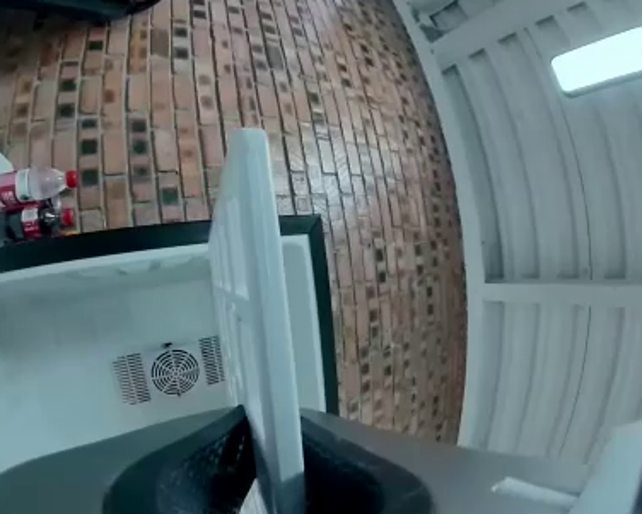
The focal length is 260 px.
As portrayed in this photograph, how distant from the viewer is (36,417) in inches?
7.37

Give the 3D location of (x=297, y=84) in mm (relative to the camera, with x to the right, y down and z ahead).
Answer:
(-51, -563, 771)

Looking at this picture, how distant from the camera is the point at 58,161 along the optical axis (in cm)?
36.1

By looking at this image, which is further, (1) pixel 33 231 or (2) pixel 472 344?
(2) pixel 472 344

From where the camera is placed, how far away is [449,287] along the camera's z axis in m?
1.215

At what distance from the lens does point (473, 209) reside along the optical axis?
4.790 feet

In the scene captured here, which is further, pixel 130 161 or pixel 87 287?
pixel 130 161

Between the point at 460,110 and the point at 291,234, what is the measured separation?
1971mm

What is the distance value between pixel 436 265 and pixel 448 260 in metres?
0.122

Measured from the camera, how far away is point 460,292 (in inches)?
50.43

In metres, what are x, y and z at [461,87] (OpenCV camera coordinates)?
(1.007, -1.157, 1.597)

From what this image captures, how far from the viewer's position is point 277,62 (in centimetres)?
73.2

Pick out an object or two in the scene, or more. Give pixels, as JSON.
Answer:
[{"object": "flat white lattice shelf", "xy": [255, 335]}]

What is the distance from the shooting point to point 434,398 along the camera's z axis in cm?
112.6

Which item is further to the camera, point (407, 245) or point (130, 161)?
point (407, 245)

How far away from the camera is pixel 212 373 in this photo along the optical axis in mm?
378

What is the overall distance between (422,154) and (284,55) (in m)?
0.722

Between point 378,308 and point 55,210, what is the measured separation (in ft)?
3.047
